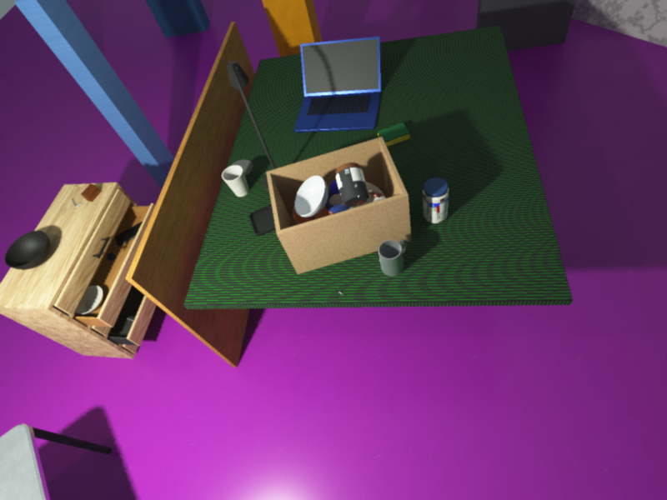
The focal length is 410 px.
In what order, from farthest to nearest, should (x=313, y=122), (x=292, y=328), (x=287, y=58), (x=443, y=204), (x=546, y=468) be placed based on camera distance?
(x=287, y=58) > (x=292, y=328) > (x=313, y=122) > (x=546, y=468) > (x=443, y=204)

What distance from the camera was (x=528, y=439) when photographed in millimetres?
1470

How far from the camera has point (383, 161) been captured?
4.305 ft

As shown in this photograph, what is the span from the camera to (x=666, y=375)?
1.498 m

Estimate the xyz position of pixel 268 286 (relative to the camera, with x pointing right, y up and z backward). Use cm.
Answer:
(-20.8, -11.7, -132.2)

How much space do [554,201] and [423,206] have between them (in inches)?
41.83

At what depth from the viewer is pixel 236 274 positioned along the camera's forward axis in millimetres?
1373

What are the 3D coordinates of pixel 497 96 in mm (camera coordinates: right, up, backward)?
(641, 602, -1610)

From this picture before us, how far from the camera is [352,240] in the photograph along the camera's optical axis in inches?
48.96

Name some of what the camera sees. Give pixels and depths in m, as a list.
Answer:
- bowl [311, 197]: 1.293 m
- tray [263, 221]: 1.479 m
- jar [352, 184]: 1.177 m

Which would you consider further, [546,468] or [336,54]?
[336,54]

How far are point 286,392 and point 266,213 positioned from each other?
2.537 feet

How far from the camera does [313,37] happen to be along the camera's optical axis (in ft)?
7.924

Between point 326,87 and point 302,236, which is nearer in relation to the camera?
point 302,236

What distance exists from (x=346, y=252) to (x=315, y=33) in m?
1.760

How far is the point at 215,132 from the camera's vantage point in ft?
5.672

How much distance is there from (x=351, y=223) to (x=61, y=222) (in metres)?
1.376

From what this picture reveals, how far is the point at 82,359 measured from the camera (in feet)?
6.637
